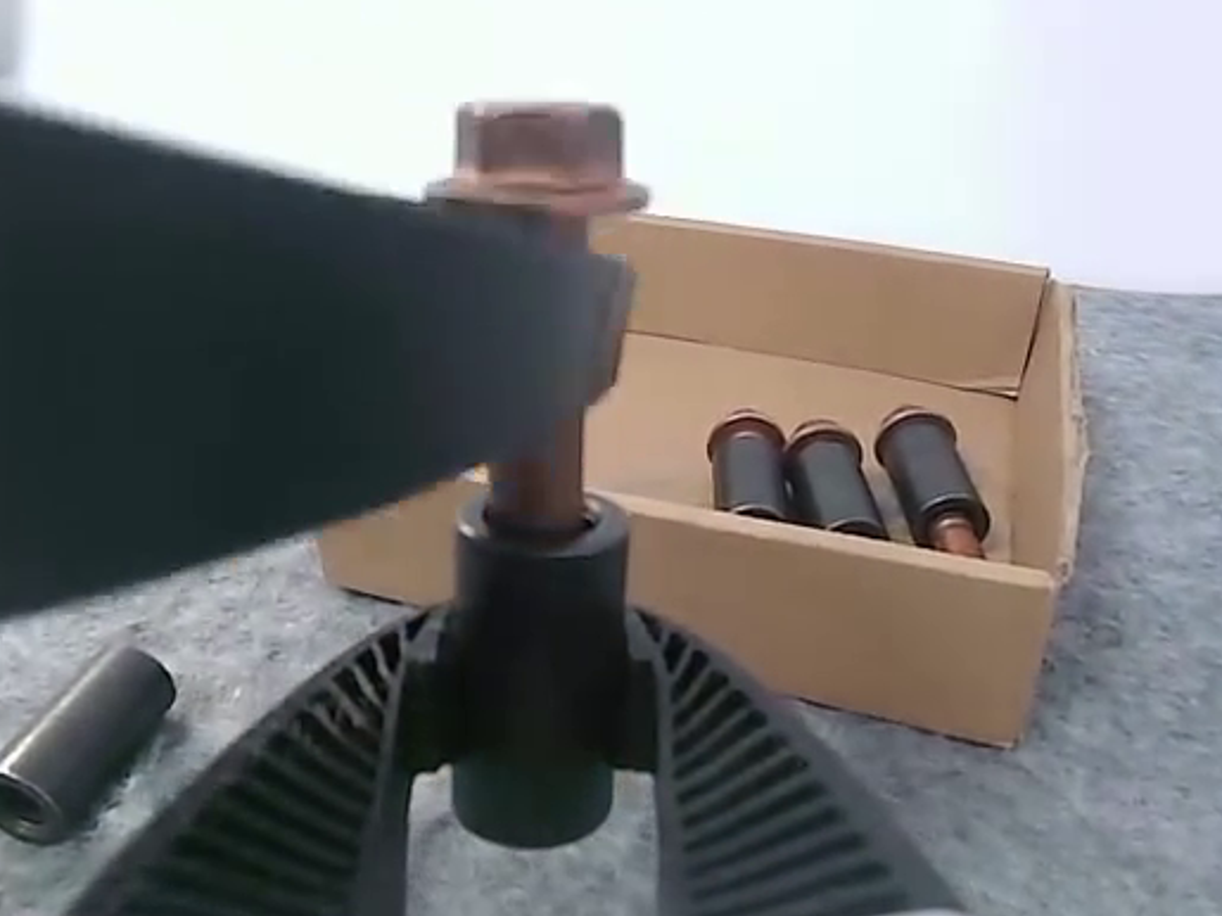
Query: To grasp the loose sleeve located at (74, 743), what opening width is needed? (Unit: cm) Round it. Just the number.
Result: 2
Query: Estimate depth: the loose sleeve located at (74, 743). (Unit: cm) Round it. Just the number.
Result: 20
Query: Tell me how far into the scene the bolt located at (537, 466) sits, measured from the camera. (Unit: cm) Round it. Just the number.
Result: 11
